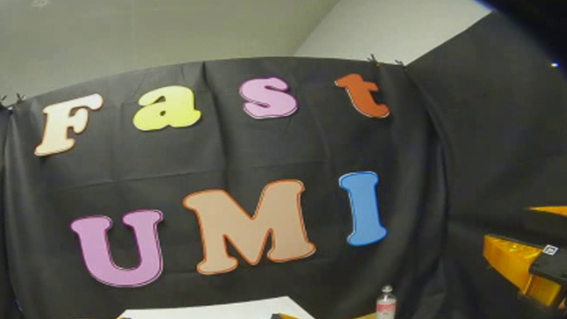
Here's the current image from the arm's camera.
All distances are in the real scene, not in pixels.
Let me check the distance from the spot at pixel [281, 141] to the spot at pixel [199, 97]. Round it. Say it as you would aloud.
Thirty-one centimetres.
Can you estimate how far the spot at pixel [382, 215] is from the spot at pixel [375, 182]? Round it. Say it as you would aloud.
Twelve centimetres.
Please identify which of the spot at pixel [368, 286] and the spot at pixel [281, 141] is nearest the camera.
The spot at pixel [368, 286].
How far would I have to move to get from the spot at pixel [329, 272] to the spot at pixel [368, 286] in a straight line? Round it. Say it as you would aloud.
Thirteen centimetres.
